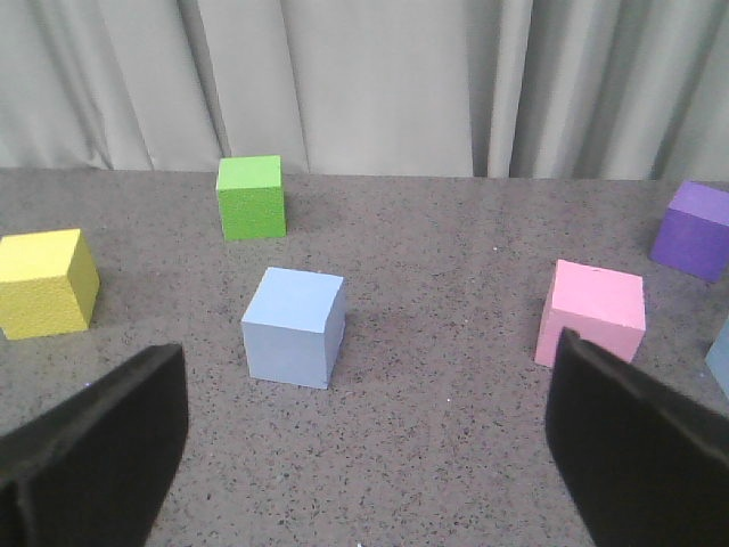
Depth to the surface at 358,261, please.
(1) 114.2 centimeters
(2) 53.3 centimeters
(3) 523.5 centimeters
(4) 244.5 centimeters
2
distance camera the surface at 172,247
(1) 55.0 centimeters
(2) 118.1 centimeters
1
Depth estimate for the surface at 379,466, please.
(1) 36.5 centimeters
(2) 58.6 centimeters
1
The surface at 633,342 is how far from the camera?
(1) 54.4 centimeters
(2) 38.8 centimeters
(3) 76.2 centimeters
2
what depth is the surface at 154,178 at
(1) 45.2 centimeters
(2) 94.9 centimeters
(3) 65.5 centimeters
3
